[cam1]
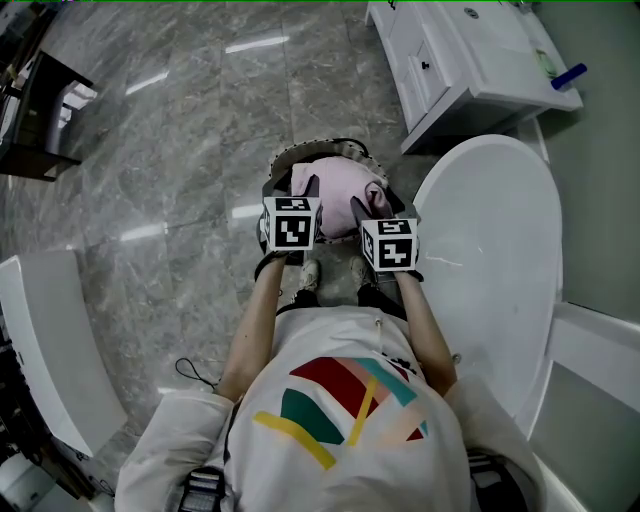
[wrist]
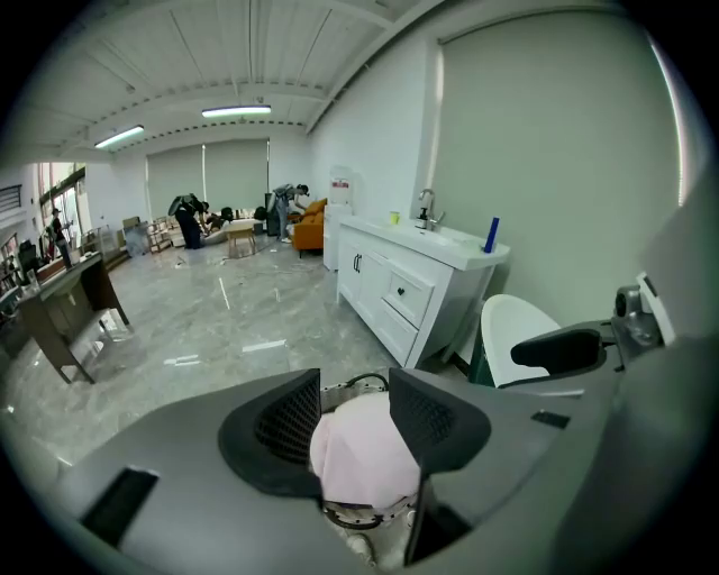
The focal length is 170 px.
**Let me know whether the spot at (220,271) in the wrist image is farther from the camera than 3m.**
no

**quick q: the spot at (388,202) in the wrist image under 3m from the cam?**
yes

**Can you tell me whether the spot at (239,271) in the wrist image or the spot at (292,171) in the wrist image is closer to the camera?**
spot at (239,271) in the wrist image

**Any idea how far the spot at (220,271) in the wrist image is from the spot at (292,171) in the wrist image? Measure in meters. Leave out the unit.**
3.28

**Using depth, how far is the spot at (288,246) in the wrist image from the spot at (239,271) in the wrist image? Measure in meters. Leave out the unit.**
1.31

